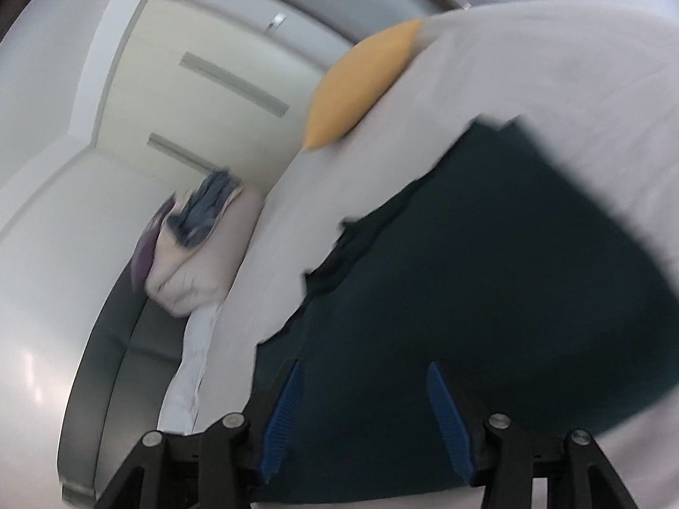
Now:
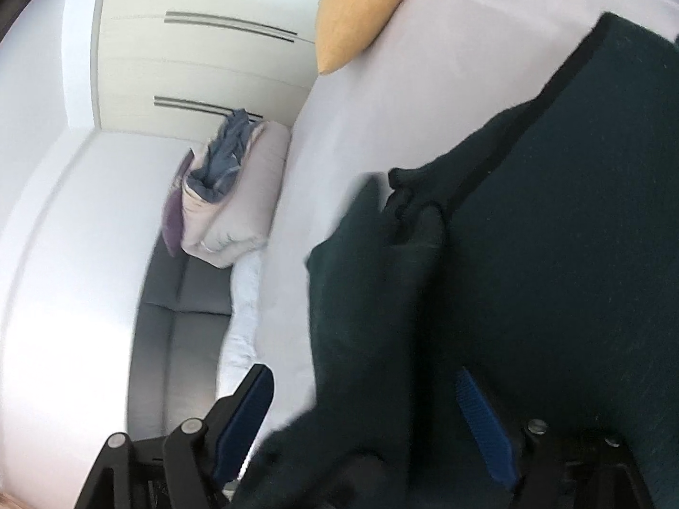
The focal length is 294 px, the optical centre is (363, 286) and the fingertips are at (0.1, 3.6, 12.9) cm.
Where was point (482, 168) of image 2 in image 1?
[391, 217]
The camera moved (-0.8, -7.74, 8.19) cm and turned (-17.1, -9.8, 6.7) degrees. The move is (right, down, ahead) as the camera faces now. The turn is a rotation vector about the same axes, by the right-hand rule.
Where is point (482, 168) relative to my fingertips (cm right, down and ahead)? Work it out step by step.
Match in image 1: (391, 217)
Lens distortion: too large to triangulate
Depth ≈ 14.2 cm
Right of the camera ≈ 6.5 cm
Down from the camera ≈ -6.5 cm
From the fingertips = (right, down, depth) - fingertips = (6.5, -6.5, 14.2) - (0.1, 3.6, 12.9) = (6.4, -10.1, 1.3) cm
If I closed now, would that point be between the fingertips? no
